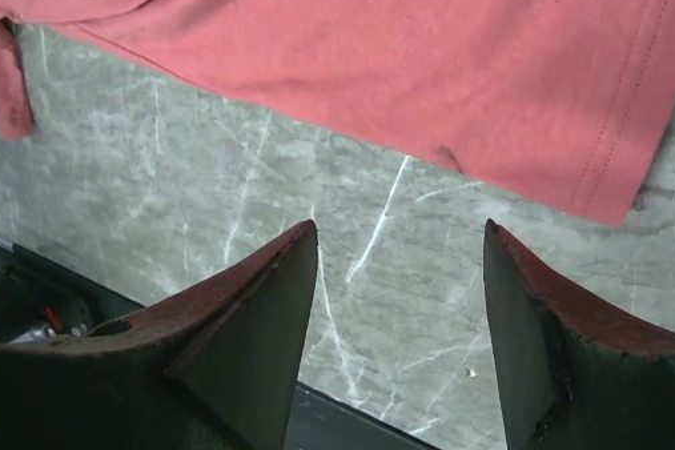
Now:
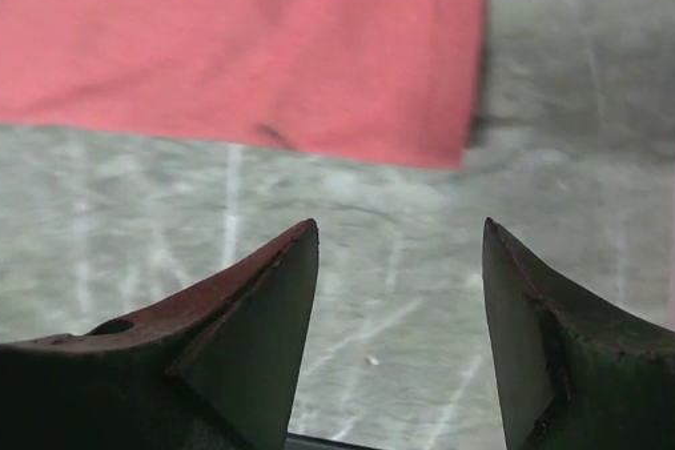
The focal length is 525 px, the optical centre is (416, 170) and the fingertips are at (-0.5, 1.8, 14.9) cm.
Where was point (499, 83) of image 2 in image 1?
[674, 159]
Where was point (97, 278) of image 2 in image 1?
[244, 238]
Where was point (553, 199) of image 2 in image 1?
out of view
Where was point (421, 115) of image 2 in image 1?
[594, 172]
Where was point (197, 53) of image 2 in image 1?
[403, 75]
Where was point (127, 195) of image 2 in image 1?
[295, 175]
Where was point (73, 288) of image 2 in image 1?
[221, 240]
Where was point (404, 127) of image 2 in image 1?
[574, 178]
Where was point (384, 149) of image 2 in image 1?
[550, 193]
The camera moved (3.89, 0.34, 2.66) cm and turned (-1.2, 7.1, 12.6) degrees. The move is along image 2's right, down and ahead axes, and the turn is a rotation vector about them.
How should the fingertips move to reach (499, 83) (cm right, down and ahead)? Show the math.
In image 1: (674, 159)
Lens distortion: small
Corrected for the turn = (674, 159) rotated by (1.2, -7.1, -12.6) degrees = (589, 102)
Disparity in x = 589 − 499 = 90 px
Pixels from centre = 589 − 416 = 173 px
Depth = (focal length × move right − pixels from centre × move ahead) ÷ disparity = (525 × 3.89 − 173 × 2.66) ÷ 90 = (2042.25 − 460.18) ÷ 90 = 1582.07 ÷ 90 = 17.6 cm
Right of the camera = (x − centre x) × depth ÷ focal length = (499 − 416) × 17.6 ÷ 525 = 2.8 cm
Down from the camera = (y − centre y) × depth ÷ focal length = (83 − 170) × 17.6 ÷ 525 = -2.9 cm
From the fingertips = (right, down, depth) − fingertips = (2.8, -2.9, 17.6) − (-0.5, 1.8, 14.9) = (3.3, -4.7, 2.7) cm
Would closing now pinch that exact spot? no
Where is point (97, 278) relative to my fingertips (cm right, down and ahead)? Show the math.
In image 1: (244, 238)
Lens distortion: small
Corrected for the turn = (244, 238) rotated by (1.2, -7.1, -12.6) degrees = (189, 275)
Disparity in x = 189 − 97 = 92 px
Pixels from centre = 189 − 416 = -227 px
Depth = (focal length × move right − pixels from centre × move ahead) ÷ disparity = (525 × 3.89 − (-227) × 2.66) ÷ 92 = (2042.25 − (-603.82)) ÷ 92 = 2646.07 ÷ 92 = 28.8 cm
Right of the camera ≈ -17.8 cm
Down from the camera ≈ 6.0 cm
From the fingertips = (right, down, depth) − fingertips = (-17.8, 6.0, 28.8) − (-0.5, 1.8, 14.9) = (-17.3, 4.2, 13.9) cm
Would closing now pinch that exact spot? no
